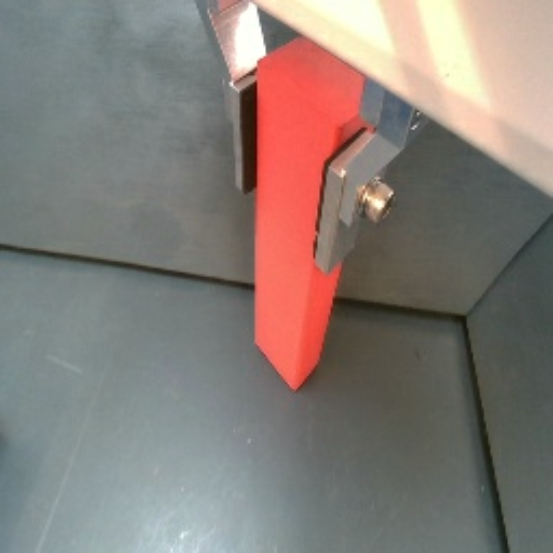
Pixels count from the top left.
the point at (50, 268) depth estimate = 0.278 m.
the point at (171, 111) vs the point at (372, 208) nearer = The point at (372, 208).
the point at (543, 238) camera range = 0.227 m.
d(the point at (171, 111), the point at (351, 379)) = 0.194 m.
